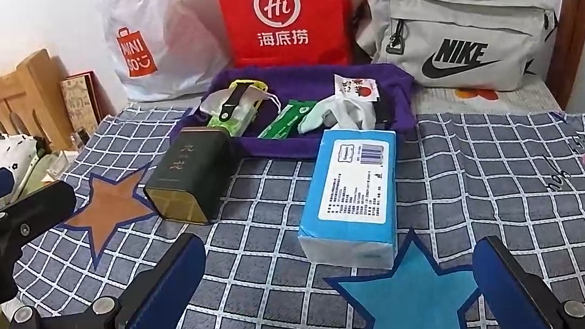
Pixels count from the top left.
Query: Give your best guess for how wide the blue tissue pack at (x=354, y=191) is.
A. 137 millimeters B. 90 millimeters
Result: B
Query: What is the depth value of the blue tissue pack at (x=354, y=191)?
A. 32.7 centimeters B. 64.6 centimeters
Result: A
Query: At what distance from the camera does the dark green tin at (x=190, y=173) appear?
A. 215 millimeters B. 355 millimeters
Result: B
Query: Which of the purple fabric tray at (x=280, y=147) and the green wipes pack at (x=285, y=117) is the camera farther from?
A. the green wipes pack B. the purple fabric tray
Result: A
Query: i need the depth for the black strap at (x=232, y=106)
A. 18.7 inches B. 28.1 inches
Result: A
